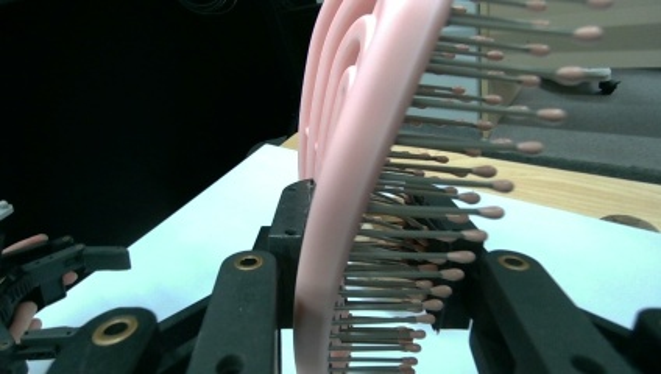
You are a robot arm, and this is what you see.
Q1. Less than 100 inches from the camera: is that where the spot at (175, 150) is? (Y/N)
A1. Y

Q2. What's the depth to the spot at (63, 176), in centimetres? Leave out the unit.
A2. 101.1

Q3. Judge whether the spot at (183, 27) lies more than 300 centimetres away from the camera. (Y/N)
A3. N

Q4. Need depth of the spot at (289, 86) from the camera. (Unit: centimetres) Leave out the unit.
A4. 160.7

